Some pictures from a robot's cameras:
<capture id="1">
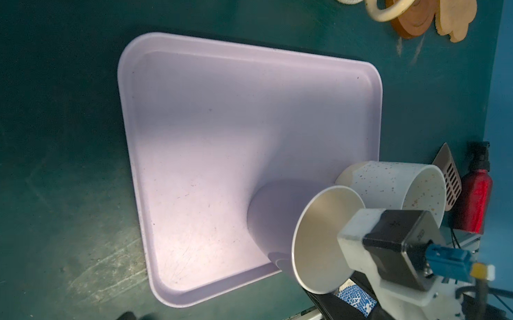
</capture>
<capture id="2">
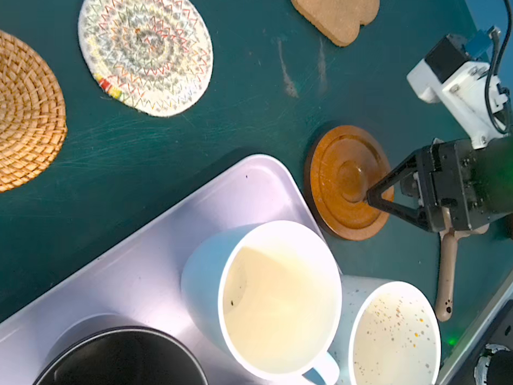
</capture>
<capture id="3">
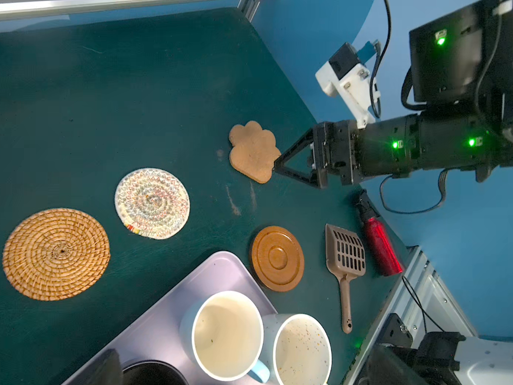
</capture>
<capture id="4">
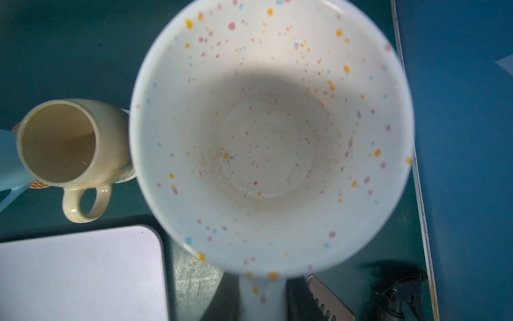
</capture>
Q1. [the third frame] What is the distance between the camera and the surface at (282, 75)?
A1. Estimated at 63.0 centimetres.

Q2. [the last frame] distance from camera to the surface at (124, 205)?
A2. Around 27.9 centimetres.

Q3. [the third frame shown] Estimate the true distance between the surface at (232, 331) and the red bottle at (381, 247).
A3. That's roughly 37.5 centimetres.

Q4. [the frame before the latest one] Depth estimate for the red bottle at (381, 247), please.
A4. 53.1 centimetres.

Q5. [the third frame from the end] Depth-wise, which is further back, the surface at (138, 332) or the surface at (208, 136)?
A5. The surface at (208, 136) lies farther out.

